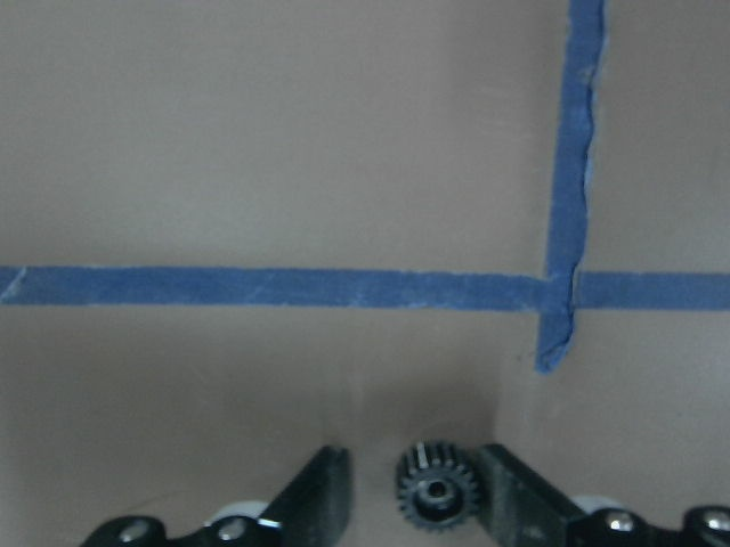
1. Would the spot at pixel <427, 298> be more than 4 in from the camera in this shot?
Yes
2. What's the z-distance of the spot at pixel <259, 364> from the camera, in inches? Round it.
6 in
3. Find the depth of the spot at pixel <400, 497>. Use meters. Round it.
0.14 m
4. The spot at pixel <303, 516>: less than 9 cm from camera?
No
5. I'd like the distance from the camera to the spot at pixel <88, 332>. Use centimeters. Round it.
14 cm
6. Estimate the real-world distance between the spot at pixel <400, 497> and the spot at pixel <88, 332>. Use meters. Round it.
0.09 m
